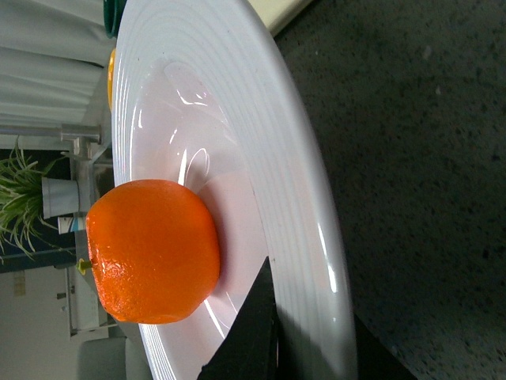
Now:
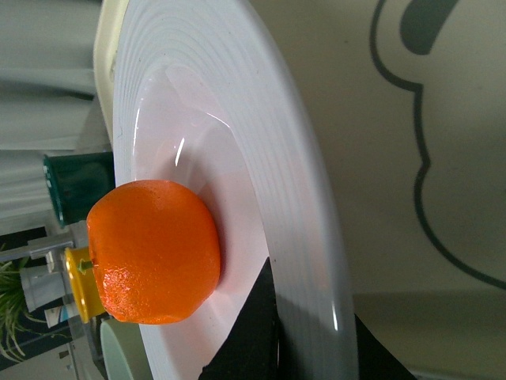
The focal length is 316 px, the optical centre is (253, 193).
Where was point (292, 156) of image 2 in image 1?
moved
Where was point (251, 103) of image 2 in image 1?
moved
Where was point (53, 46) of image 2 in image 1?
out of view
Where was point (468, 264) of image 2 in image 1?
out of view
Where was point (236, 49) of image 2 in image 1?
moved
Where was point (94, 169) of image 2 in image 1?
out of view
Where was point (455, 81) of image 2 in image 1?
out of view
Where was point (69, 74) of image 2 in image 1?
out of view
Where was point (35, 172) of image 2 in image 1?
[81, 49]
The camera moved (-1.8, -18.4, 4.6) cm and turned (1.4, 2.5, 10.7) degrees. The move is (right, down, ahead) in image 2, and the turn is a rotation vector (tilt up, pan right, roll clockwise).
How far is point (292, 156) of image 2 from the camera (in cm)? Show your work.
In image 1: it moved, so can't triangulate
Depth ≈ 6.0 cm
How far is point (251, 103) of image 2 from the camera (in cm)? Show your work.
In image 1: it moved, so can't triangulate
Depth ≈ 6.9 cm
